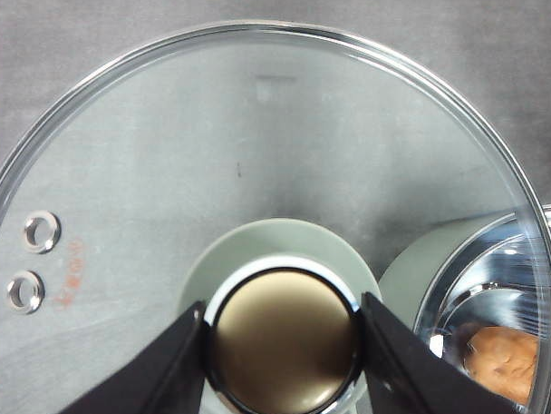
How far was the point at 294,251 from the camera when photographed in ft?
0.41

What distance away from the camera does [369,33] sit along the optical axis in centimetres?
46.4

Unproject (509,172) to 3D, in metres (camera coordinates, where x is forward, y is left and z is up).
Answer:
(0.174, -0.100, 0.015)

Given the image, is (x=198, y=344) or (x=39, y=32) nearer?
(x=198, y=344)

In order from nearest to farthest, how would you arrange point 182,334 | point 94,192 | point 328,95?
point 182,334
point 94,192
point 328,95

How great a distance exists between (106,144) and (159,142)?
54 mm

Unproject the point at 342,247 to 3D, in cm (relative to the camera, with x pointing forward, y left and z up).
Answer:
(14.6, -2.4, -1.4)

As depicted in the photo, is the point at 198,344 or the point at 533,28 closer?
the point at 198,344

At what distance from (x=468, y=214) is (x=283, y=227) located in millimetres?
353

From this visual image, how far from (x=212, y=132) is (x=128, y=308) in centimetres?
19.4

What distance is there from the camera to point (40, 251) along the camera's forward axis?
0.41 meters

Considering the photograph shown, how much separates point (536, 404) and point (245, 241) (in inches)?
5.54

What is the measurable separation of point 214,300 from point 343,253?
0.06 metres

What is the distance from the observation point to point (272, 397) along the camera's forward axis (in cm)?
10.5

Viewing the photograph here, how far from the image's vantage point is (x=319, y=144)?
0.44 meters

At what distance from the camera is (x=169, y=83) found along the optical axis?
447 millimetres

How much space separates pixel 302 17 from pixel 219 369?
0.45 meters

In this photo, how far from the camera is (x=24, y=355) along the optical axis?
38.8 centimetres

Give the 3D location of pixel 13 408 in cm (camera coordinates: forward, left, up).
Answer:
(37.8, 23.7, -18.2)

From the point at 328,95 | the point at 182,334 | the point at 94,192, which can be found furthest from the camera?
the point at 328,95

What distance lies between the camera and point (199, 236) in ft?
1.36

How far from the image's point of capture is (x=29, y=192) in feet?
1.38

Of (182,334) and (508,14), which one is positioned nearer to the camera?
(182,334)
